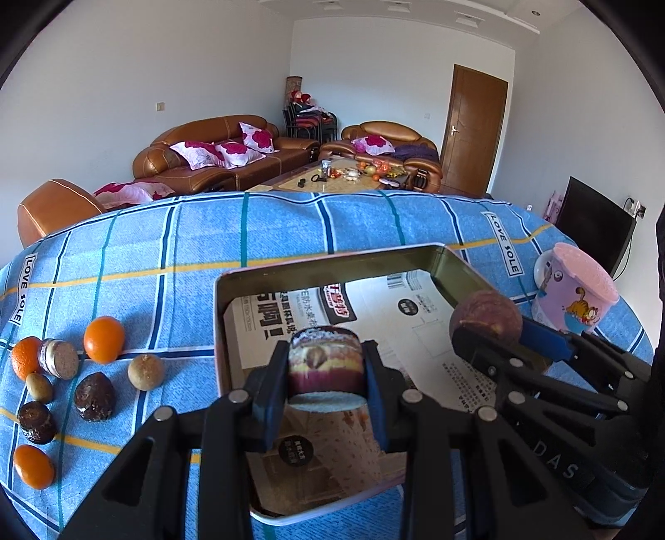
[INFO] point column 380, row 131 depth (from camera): 310 cm
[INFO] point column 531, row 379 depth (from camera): 7 cm
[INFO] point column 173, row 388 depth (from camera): 14 cm
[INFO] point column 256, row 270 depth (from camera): 18 cm
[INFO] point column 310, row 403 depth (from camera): 10 cm
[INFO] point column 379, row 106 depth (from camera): 320 cm
